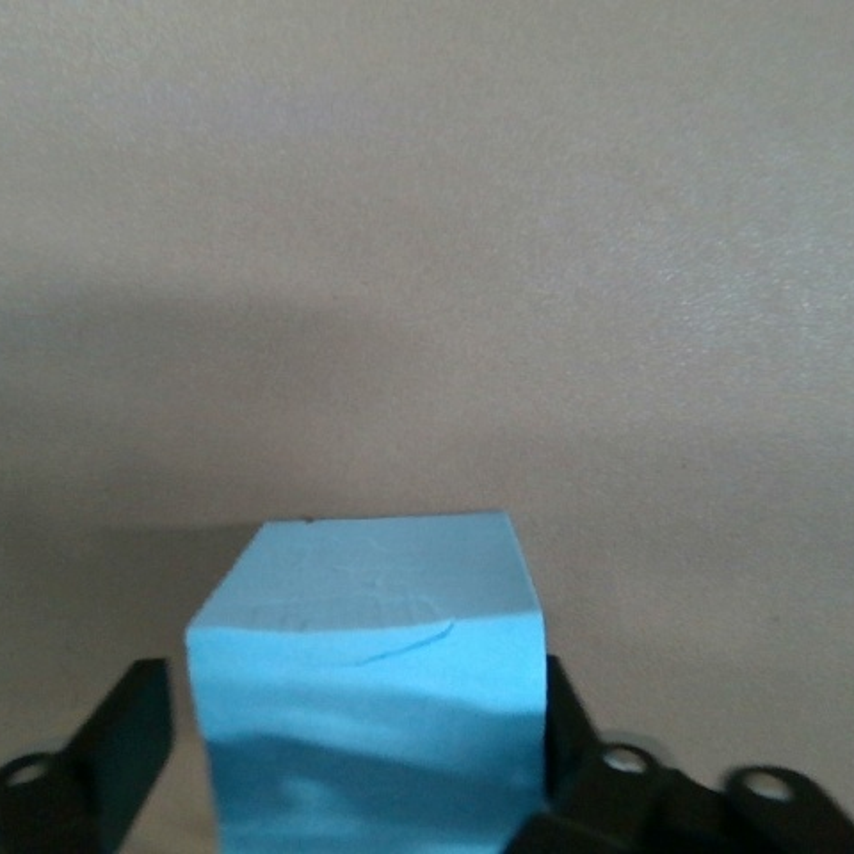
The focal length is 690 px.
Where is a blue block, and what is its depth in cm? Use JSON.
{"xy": [367, 650], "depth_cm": 11.8}
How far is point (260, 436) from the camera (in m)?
0.172
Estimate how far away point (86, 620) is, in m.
0.179
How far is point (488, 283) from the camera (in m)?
0.163
